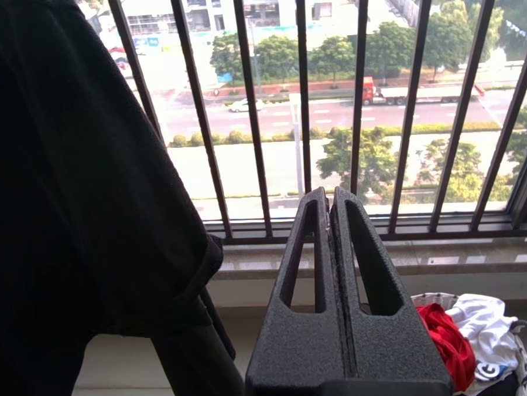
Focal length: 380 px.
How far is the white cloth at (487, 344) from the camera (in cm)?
86.4
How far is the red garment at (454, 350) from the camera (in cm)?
82.8
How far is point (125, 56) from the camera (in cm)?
81.6
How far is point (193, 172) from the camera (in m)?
1.062
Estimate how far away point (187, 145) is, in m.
0.998
